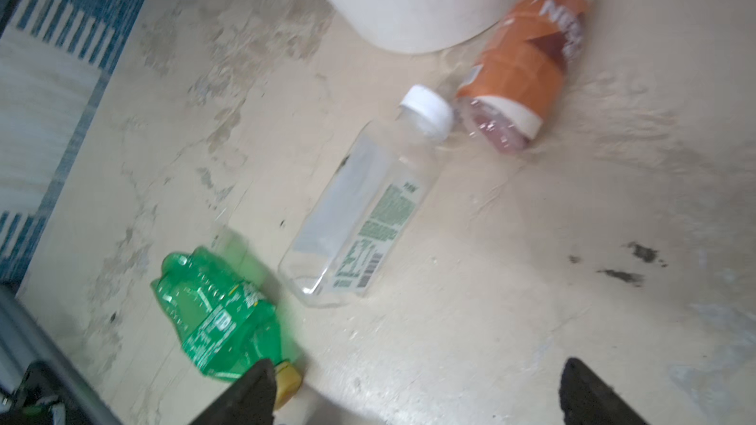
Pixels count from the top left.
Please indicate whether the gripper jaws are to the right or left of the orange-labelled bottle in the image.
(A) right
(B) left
(B) left
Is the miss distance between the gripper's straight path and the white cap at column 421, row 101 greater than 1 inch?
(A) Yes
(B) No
(A) Yes
